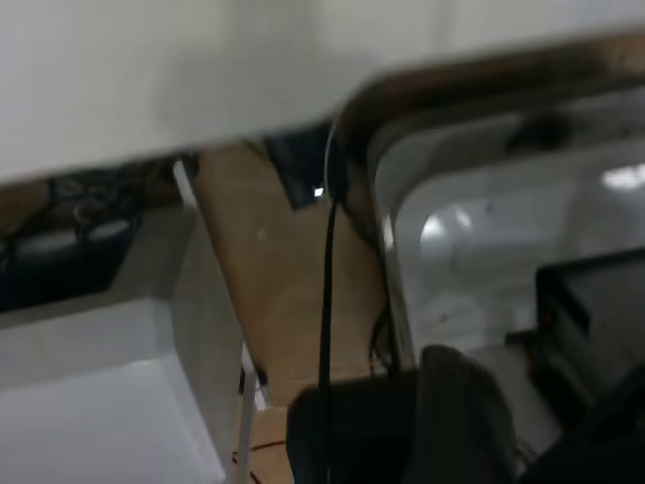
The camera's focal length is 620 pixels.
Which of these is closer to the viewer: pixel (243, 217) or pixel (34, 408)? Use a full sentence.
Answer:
Of pixel (243, 217) and pixel (34, 408), the shallower in depth is pixel (34, 408).
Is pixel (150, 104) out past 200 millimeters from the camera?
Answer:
yes
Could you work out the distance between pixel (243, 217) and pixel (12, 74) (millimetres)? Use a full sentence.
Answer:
A string stretched from pixel (243, 217) to pixel (12, 74) would measure 308 millimeters.
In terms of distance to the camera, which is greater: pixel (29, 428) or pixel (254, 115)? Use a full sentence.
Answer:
Of pixel (29, 428) and pixel (254, 115), the more distant from the viewpoint is pixel (29, 428).
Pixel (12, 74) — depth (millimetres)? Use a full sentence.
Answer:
Pixel (12, 74) appears at a camera distance of 362 millimeters.
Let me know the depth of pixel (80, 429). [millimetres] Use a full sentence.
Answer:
In camera coordinates, pixel (80, 429) has a depth of 485 millimeters.
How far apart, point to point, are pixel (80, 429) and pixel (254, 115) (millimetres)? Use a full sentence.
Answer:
Taking depth into account, pixel (80, 429) and pixel (254, 115) are 287 millimeters apart.
